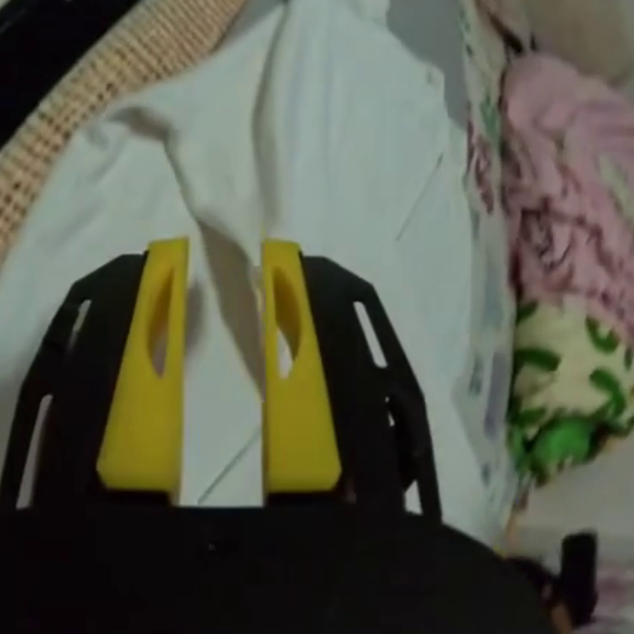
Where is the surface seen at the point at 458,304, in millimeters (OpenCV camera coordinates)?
(248, -14, 692)

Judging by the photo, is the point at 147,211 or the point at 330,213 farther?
the point at 330,213

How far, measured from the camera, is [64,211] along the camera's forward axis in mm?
210

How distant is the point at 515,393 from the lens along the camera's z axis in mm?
1083

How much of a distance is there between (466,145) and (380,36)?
14.84 inches

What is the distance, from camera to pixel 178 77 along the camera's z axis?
265 millimetres

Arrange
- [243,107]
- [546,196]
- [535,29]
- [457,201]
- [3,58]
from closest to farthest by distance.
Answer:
[3,58] < [243,107] < [457,201] < [546,196] < [535,29]

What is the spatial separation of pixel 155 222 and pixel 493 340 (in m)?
0.849

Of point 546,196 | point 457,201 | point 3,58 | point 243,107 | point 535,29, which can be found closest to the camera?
point 3,58

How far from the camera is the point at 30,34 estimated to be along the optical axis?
171 millimetres

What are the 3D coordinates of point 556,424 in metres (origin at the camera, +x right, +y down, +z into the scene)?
(0.768, 0.363, 1.174)

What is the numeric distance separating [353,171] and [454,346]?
376 mm

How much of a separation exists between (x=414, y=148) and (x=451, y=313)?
27.3 cm

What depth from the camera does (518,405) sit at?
106.6cm

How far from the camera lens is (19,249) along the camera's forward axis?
190 millimetres

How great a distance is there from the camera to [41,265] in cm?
20.2

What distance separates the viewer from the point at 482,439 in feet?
2.875

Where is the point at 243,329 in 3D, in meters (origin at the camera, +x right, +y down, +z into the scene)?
(-0.059, 0.011, 0.324)

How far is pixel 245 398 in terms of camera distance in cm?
32.9

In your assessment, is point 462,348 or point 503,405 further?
point 503,405

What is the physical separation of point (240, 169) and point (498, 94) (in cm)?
129.2

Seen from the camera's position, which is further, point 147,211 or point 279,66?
point 279,66

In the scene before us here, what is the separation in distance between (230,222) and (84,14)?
202 mm
